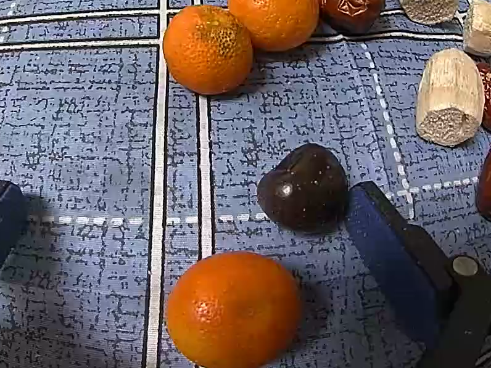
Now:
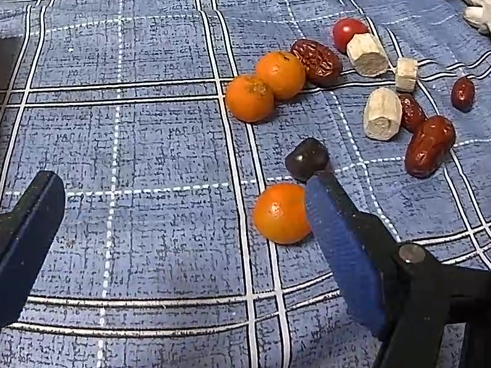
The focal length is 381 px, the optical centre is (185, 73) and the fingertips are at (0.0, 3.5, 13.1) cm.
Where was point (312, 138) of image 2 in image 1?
[318, 139]
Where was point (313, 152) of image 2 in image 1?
[316, 178]
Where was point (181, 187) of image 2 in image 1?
[56, 216]
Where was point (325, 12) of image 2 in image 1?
out of view
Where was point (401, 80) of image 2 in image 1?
[477, 37]
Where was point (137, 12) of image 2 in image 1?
out of view
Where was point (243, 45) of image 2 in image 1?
out of view
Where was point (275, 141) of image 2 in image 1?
[248, 136]
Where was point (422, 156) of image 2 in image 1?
out of view
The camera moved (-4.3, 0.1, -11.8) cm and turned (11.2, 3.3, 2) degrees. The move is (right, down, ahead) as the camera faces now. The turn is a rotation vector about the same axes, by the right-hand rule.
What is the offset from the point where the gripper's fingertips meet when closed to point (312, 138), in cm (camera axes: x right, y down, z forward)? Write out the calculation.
Match in image 1: (318, 139)
Lens distortion: small
Without the rotation = (318, 139) rotated by (-11.2, -3.3, -2) degrees = (304, 213)
Shift in y = 213 - 138 = 75 px
Pixels from centre = 213 - 73 = 140 px
Depth = (focal length * move down - pixels from centre * move ahead) / shift = (381 * 0.1 - 140 * (-11.8)) / 75 = (38.1 - (-1652)) / 75 = 1690.1 / 75 = 22.5 cm
Right of the camera: about 7.9 cm
Down from the camera: about 4.0 cm
From the fingertips = (right, down, depth) - fingertips = (7.9, 4.0, 22.5) - (0.0, 3.5, 13.1) = (7.9, 0.5, 9.4) cm
Between the fingers? no
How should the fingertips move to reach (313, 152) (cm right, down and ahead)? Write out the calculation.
Match in image 1: (316, 178)
Lens distortion: noticeable, but triangulation still works here
Without the rotation = (316, 178) rotated by (-11.2, -3.3, -2) degrees = (306, 256)
Shift in y = 256 - 152 = 104 px
Pixels from centre = 256 - 73 = 183 px
Depth = (focal length * move down - pixels from centre * move ahead) / shift = (381 * 0.1 - 183 * (-11.8)) / 104 = (38.1 - (-2159.4)) / 104 = 2197.5 / 104 = 21.1 cm
Right of the camera: about 7.6 cm
Down from the camera: about 4.6 cm
From the fingertips = (right, down, depth) - fingertips = (7.6, 4.6, 21.1) - (0.0, 3.5, 13.1) = (7.6, 1.1, 8.0) cm
Between the fingers? no
